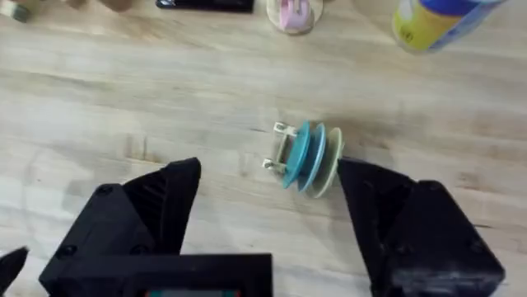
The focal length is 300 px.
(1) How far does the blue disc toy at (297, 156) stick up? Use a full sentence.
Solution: The blue disc toy at (297, 156) rises 99 millimetres from the tabletop.
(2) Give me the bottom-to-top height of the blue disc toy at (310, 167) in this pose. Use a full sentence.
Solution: As it sits, the blue disc toy at (310, 167) is 115 millimetres tall.
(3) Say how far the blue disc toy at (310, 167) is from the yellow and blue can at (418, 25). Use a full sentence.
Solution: The straight-line distance between the blue disc toy at (310, 167) and the yellow and blue can at (418, 25) is 258 millimetres.
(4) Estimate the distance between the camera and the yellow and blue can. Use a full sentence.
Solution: The yellow and blue can appears at a camera distance of 434 millimetres.
